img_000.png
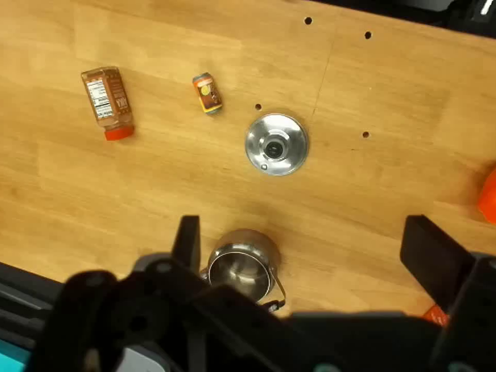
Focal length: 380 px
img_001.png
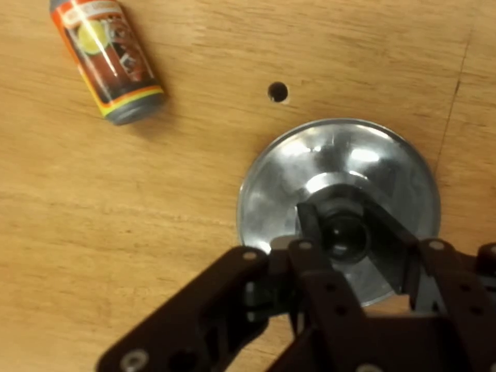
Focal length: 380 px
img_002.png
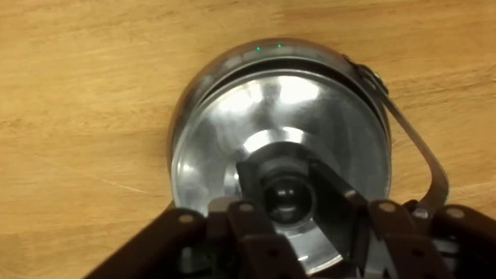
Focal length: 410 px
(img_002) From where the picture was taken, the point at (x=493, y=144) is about 10.6 in away.
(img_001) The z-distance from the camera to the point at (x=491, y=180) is 6.7 in.
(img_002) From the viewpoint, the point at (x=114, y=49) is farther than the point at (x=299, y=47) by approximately 2.7 in.
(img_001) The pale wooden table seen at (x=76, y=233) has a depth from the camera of 8.6 in.
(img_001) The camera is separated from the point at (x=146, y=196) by 8.1 in.
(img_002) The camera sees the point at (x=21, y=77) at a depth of 9.7 in.
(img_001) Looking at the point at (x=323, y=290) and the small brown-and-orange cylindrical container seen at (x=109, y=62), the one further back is the small brown-and-orange cylindrical container seen at (x=109, y=62).
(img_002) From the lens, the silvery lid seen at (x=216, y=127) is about 6.9 in away.
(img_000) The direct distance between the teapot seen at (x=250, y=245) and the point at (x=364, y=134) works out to 9.2 in.
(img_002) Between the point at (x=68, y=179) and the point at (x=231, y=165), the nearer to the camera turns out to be the point at (x=231, y=165).
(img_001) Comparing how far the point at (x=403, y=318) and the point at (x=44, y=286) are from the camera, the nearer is the point at (x=403, y=318).
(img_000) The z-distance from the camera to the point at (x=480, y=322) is 3.4 in.
